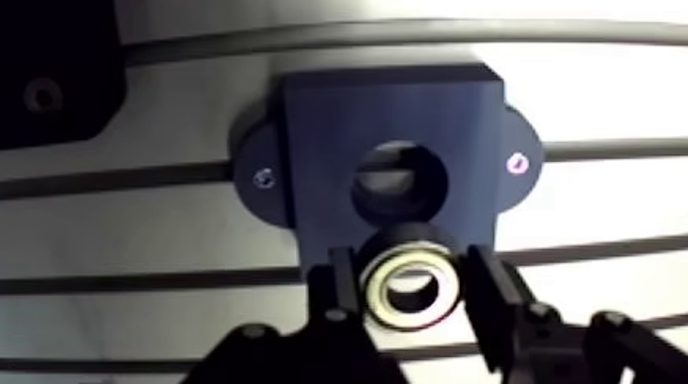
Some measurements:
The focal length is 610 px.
Find the depth of the round bore seen at (400, 188). In mm, please. Leave out the unit. 232
nearer the camera? the spot at pixel (531, 268) or the spot at pixel (490, 230) spot at pixel (490, 230)
Work out how far the housing seen at (326, 121) is from the round bore seen at (400, 188). In mm, please. Leave out the unit. 48
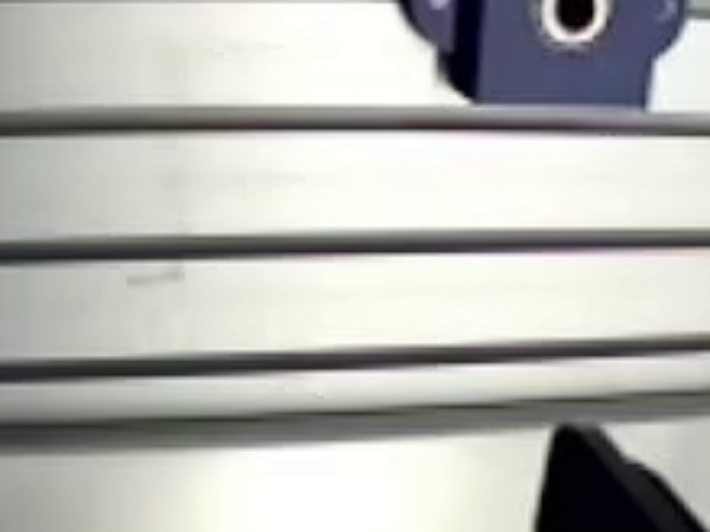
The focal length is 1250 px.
Find the depth of the flat blue housing seen at (568, 4). In mm, please. Leave out the unit. 452
Work out how far the spot at pixel (147, 306) is from the flat blue housing seen at (568, 4). In mm, please. Leave out the unit. 197
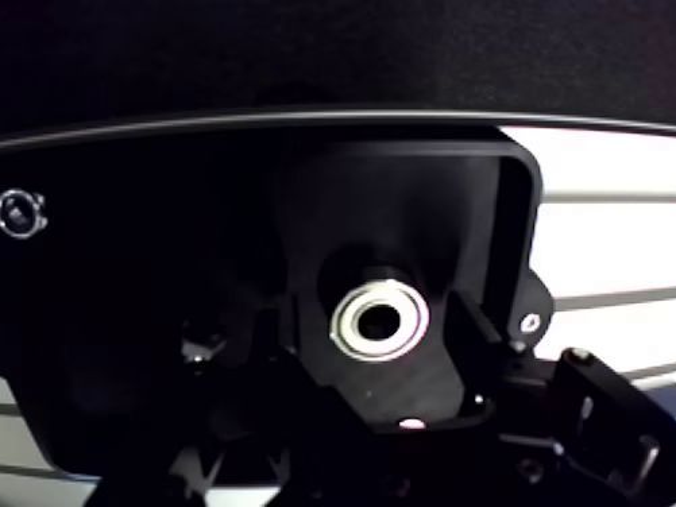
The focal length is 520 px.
Find the depth of the housing seen at (119, 337). In mm, please. Leave out the unit. 178
Work out how far the spot at pixel (455, 397) is from the bearing seen at (379, 317). In mm, please. Leave out the unit. 60
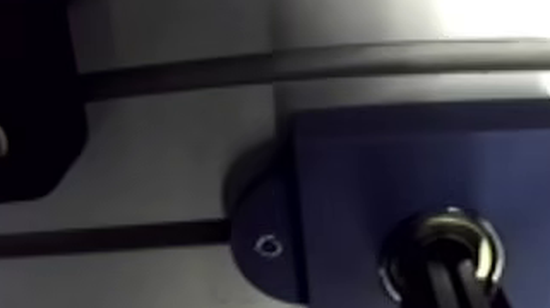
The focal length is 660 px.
Find the depth of the spot at pixel (196, 185). In mm, please. Leave out the unit. 196
Work out how far the housing seen at (362, 177) is from the spot at pixel (444, 291). In mm, please. Leave out the unit. 35
